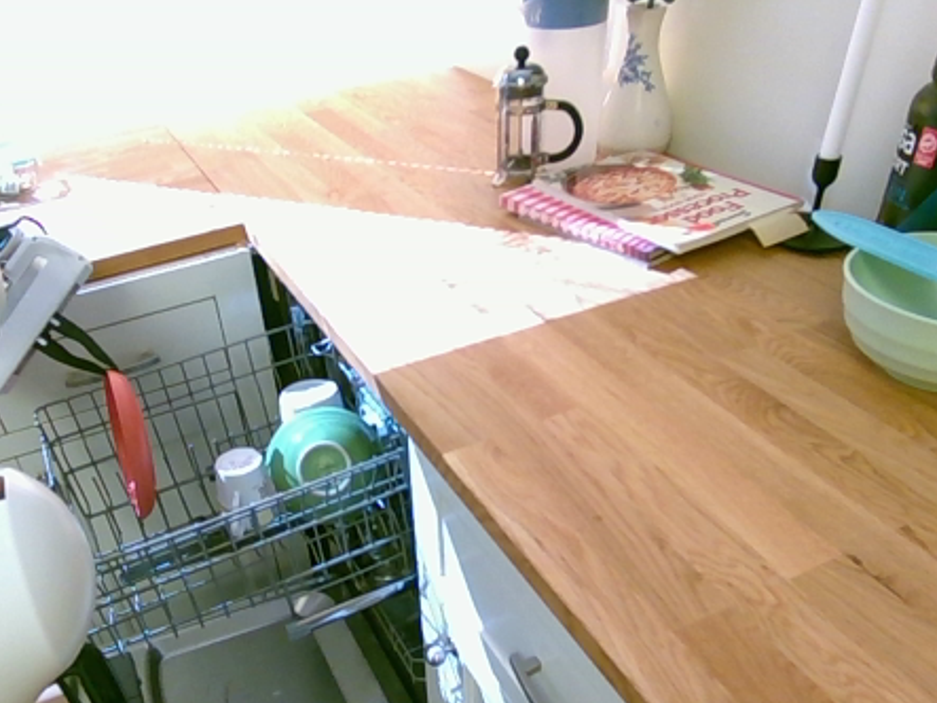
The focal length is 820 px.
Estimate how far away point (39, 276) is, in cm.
97.9
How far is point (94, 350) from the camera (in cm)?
99.4
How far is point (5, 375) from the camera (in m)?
0.980
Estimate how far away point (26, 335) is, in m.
0.980
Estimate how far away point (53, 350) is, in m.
0.990
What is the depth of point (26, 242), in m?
0.968
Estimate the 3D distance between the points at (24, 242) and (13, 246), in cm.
1.4
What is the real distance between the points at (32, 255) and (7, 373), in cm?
14.4
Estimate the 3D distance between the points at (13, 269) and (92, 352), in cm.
12.9
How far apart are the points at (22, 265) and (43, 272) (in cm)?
2.5
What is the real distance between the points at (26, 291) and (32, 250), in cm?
4.8
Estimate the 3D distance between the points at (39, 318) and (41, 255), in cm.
7.5
